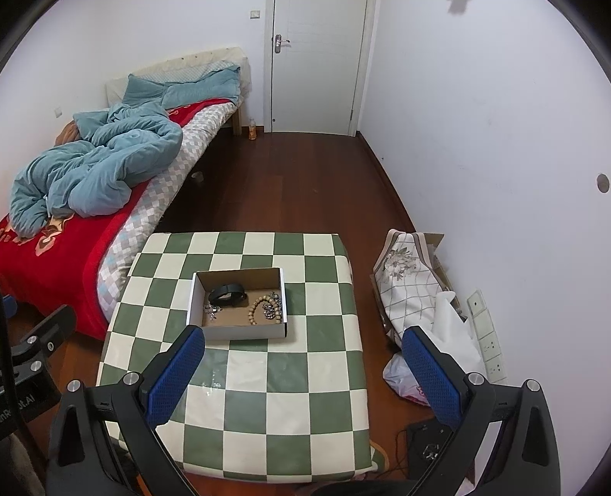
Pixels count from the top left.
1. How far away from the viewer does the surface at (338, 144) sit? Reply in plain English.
The scene depth at the surface at (338, 144) is 2.16 m.
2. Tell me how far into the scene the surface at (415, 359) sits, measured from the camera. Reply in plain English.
The image puts the surface at (415, 359) at a depth of 0.09 m.
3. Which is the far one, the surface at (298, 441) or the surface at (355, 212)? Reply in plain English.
Looking at the surface at (298, 441) and the surface at (355, 212), the one further back is the surface at (355, 212).
